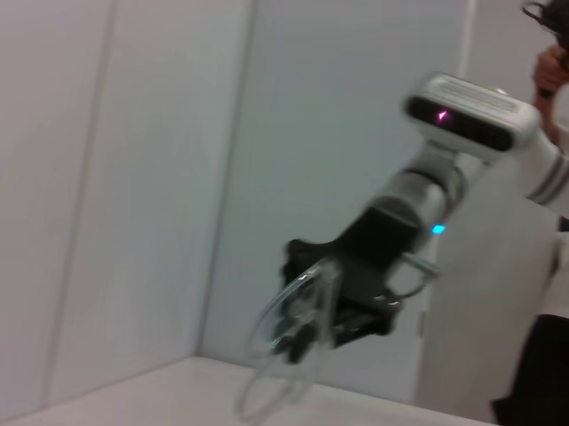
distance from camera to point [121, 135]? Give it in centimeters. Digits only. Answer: 71.0
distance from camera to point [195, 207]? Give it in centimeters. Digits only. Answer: 94.5
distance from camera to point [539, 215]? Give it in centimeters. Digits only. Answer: 174.9
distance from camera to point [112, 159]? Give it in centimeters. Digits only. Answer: 70.2
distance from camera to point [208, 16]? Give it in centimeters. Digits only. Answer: 88.1
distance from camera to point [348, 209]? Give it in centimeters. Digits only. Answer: 94.3
